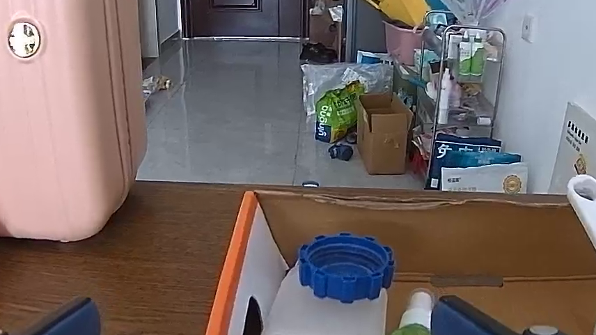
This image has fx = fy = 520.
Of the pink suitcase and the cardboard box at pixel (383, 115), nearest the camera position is the pink suitcase.
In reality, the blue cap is 52 mm wide.
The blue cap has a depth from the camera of 286 mm.
